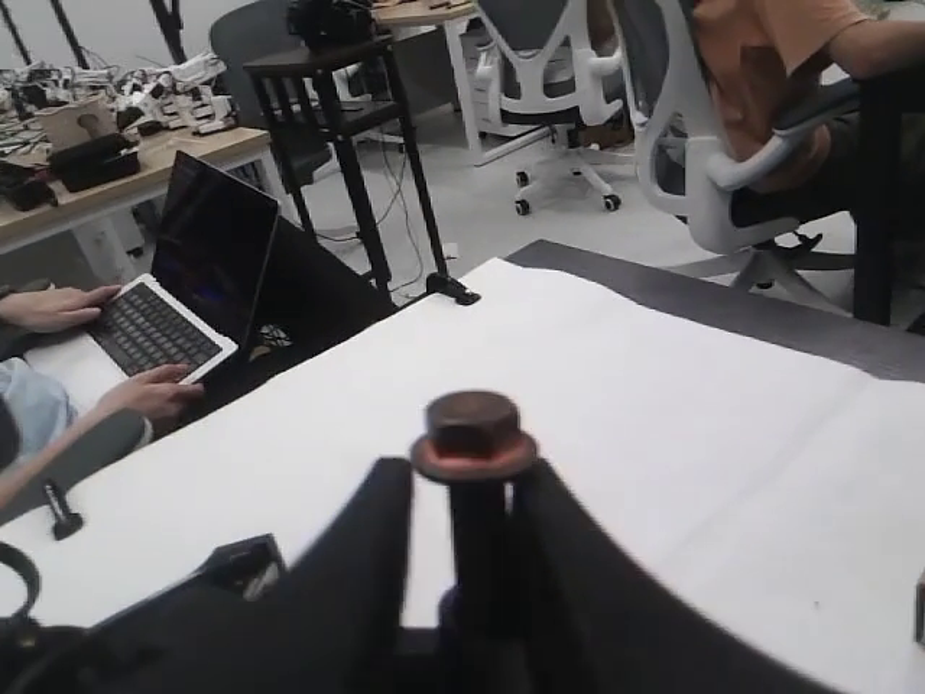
Prompt: What's the depth to the bolt?
Response: 10.9 cm

Prompt: Any idea how wide the bolt is?
Response: 1.5 cm

